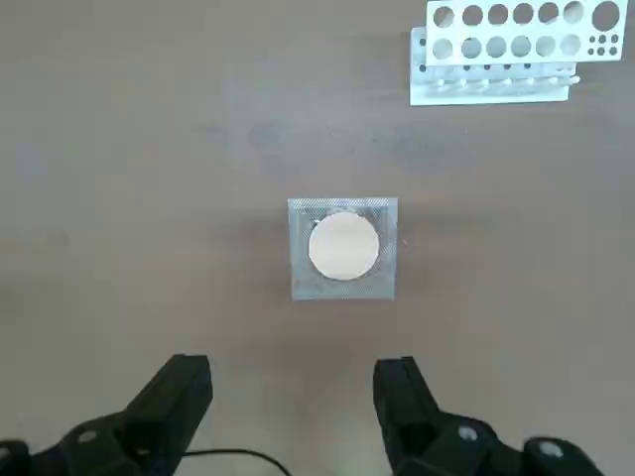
How far off is the spot at pixel 95,57 from whoever took this picture? Roughly is fine. Reply in plain English.
Answer:
From the viewpoint of this photo, the spot at pixel 95,57 is 533mm away.
ok so the spot at pixel 165,339 and the rack at pixel 496,84, which one is further away from the camera in this shot
Reply in plain English.
Answer:
Given the spot at pixel 165,339 and the rack at pixel 496,84, the farther one from the lens is the spot at pixel 165,339.
Depth of the spot at pixel 295,297 from the viewer? Roughly is fine. Reply in plain English.
Answer:
The camera depth at the spot at pixel 295,297 is 469mm.
Camera distance of the spot at pixel 226,277? Roughly is fine. Reply in plain English.
Answer:
From where the picture was taken, the spot at pixel 226,277 is about 600mm away.
